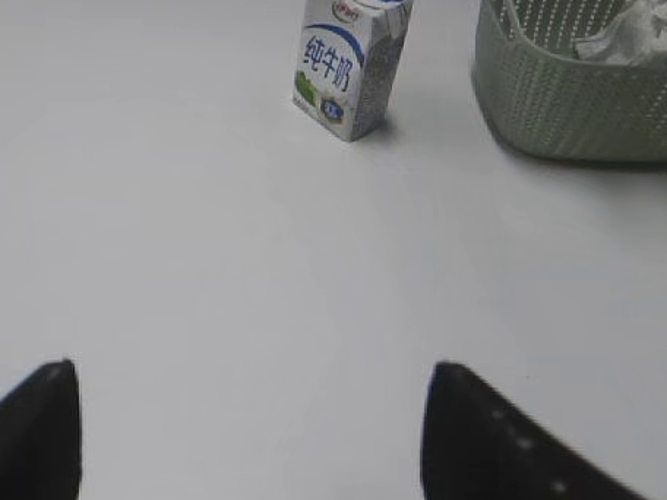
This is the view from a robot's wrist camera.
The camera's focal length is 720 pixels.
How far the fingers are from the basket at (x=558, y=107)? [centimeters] 42.3cm
